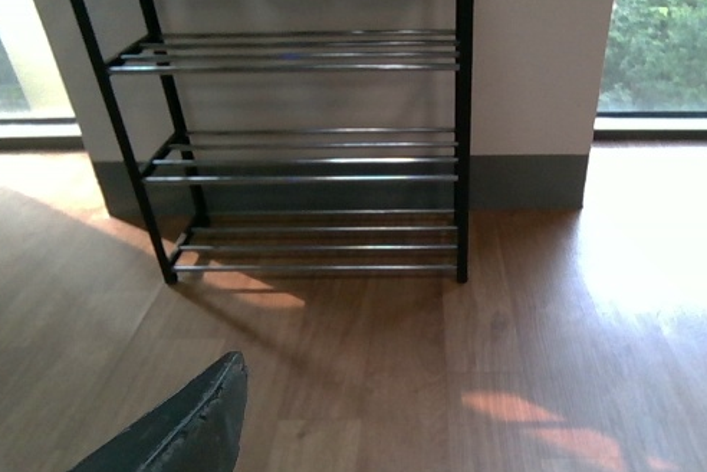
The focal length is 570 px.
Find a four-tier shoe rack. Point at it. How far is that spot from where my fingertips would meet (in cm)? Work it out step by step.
Where the fingertips would meet: pixel (483, 373), depth ≈ 10.0 cm
Four-tier shoe rack: pixel (388, 238), depth ≈ 105.9 cm
Forward = object depth - fingertip depth = 105.9 - 10.0 = 95.9 cm
Right of the fingertips ≈ -10.0 cm
Down from the fingertips ≈ -3.4 cm
Distance = √(forward² + right² + down²) = √(95.9² + (-10.0)² + (-3.4)²) = 96.5 cm
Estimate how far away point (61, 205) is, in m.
1.171
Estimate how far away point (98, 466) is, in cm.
7.0
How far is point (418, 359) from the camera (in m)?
0.809
